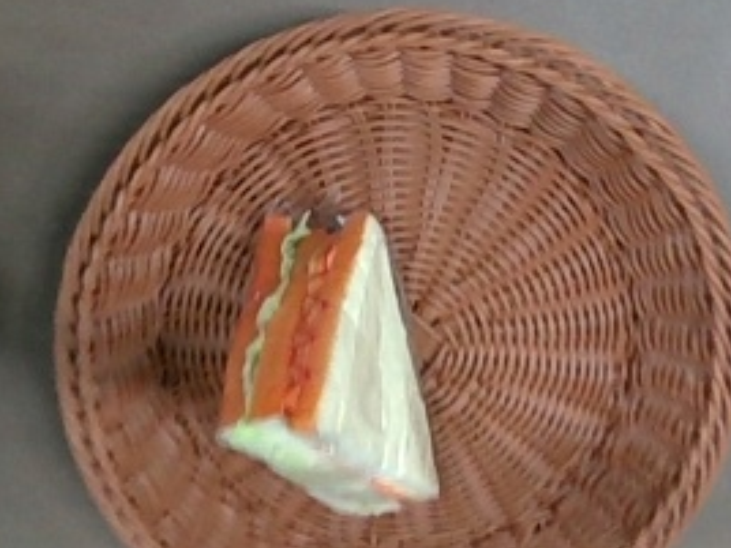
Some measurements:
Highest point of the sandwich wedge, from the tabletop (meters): 0.134
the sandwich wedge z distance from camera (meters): 0.366
